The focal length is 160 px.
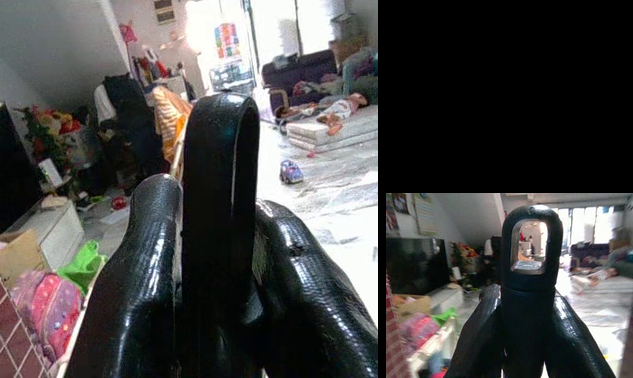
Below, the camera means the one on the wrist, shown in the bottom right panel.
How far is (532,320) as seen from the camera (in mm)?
61

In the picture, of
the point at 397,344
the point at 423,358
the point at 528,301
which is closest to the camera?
the point at 528,301

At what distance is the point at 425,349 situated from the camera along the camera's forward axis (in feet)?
2.970

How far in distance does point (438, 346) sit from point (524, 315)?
1113mm

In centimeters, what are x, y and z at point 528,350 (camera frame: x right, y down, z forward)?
(0.8, 2.8, 6.7)

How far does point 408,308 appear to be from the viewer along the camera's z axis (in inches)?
38.50

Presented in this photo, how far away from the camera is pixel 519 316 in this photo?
0.201 feet

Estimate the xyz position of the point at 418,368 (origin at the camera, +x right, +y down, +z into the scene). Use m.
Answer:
(-0.494, 0.463, 0.864)

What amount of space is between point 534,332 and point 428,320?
1078mm

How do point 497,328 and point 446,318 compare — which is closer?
point 497,328

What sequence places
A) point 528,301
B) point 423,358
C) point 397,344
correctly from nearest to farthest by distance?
point 528,301 < point 397,344 < point 423,358

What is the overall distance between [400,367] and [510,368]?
81.6 cm

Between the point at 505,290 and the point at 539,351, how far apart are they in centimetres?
3.1

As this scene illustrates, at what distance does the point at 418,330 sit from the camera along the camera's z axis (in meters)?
0.898

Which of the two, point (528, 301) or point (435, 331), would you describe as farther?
point (435, 331)

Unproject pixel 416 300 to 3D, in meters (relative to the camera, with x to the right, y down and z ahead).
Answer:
(-0.606, 0.105, 1.025)

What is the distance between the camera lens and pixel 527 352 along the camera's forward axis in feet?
0.220

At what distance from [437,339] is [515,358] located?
3.569 feet

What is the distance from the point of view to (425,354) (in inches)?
35.44

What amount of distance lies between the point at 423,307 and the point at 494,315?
3.881 feet

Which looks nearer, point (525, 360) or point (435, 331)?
point (525, 360)

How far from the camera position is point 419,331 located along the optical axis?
900mm

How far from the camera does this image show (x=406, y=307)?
0.964 metres
